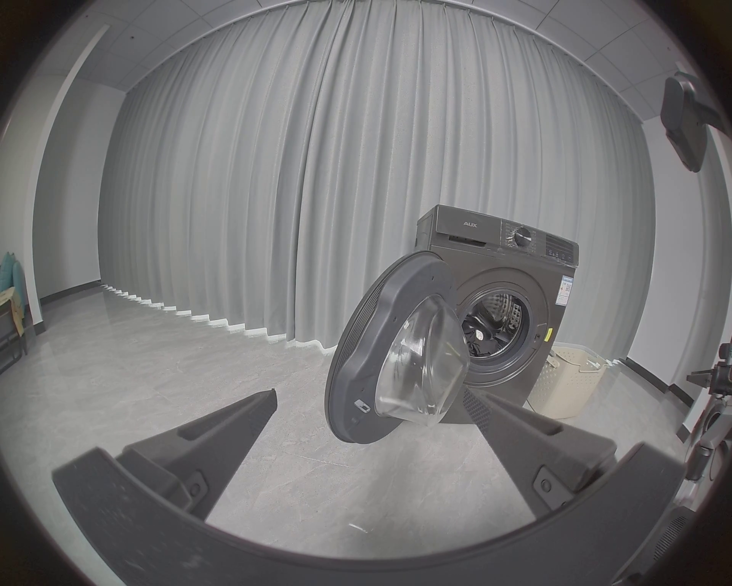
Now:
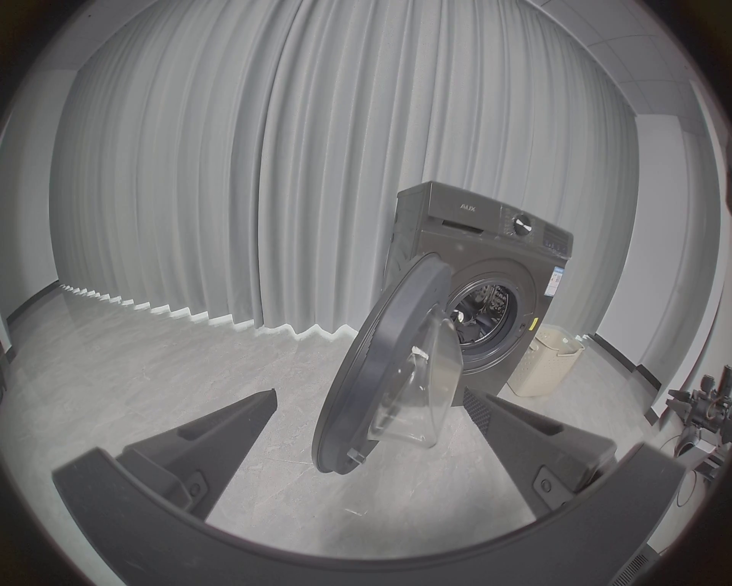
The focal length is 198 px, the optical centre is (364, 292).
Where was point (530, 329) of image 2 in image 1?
[545, 340]
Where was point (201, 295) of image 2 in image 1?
[240, 308]
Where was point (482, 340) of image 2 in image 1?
[498, 353]
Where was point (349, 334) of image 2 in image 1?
hidden
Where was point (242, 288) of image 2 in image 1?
[278, 303]
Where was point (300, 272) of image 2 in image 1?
[331, 291]
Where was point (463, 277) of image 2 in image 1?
[472, 286]
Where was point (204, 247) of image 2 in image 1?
[248, 265]
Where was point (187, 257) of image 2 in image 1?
[231, 273]
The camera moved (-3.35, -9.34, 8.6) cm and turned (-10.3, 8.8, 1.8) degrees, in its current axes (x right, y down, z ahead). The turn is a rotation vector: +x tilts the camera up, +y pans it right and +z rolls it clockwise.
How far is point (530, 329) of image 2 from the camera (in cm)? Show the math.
Same point in image 1: (545, 340)
Lens distortion: too large to triangulate
Estimated depth ≈ 61.2 cm
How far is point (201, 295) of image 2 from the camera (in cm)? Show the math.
Same point in image 1: (240, 308)
Lens distortion: too large to triangulate
Estimated depth ≈ 103.1 cm
